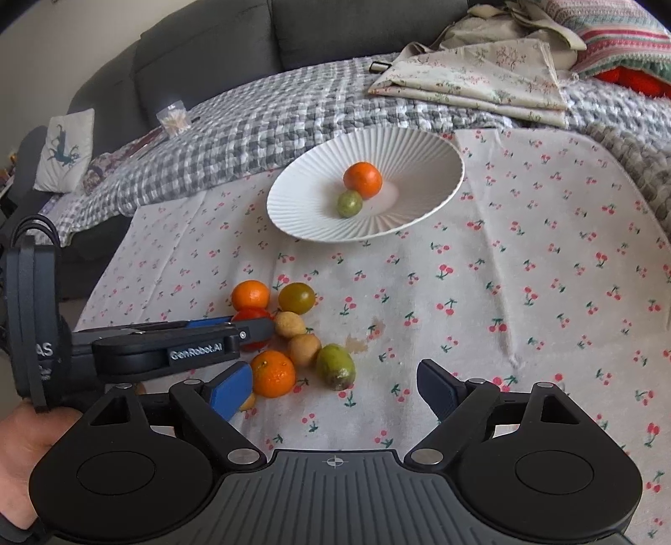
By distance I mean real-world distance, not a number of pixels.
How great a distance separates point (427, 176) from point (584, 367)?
246mm

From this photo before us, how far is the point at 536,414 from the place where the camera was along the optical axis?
2.55 inches

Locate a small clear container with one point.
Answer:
[172,117]

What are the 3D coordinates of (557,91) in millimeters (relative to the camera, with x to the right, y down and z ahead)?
(330, -297, 307)

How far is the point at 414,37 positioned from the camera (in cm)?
60.5

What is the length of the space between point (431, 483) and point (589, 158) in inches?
15.99

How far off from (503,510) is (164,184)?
2.077 feet

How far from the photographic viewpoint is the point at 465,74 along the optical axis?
16.06 inches

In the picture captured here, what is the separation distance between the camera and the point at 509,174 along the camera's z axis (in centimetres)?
30.9

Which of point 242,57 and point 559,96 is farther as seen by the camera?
point 242,57

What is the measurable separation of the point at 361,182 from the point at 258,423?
0.842ft

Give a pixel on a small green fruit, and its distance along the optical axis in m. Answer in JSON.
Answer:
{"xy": [350, 203], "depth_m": 0.318}

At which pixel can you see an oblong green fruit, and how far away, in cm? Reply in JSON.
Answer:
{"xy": [335, 366], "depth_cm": 21.2}

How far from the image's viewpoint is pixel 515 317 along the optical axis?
214mm

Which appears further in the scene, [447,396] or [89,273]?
[89,273]

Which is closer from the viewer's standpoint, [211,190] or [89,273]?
[211,190]

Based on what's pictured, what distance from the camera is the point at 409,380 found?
0.210 m

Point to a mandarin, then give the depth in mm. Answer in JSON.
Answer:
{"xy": [362, 180], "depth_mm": 322}

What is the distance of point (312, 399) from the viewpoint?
22.4 cm

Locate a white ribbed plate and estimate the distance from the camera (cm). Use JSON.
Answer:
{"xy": [419, 154], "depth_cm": 33.5}

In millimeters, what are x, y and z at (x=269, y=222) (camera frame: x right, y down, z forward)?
(-83, -84, 374)

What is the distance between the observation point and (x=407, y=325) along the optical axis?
9.40 inches

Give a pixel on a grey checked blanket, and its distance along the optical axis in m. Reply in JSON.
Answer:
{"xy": [260, 125], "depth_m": 0.458}
